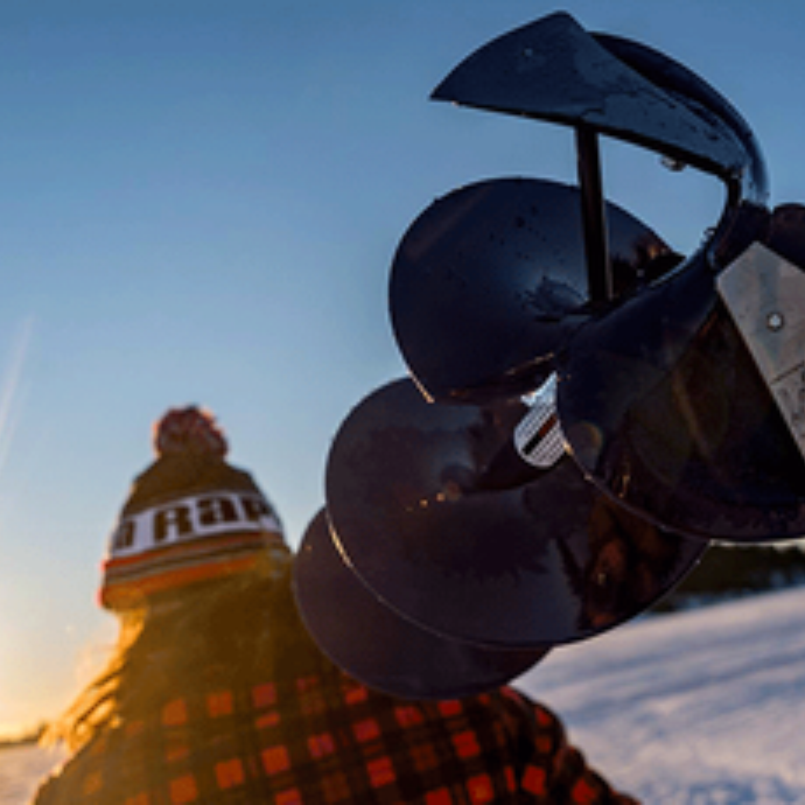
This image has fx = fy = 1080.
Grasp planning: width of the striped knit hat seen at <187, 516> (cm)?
~22.8 cm

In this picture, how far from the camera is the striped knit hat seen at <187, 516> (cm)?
~148.9 cm

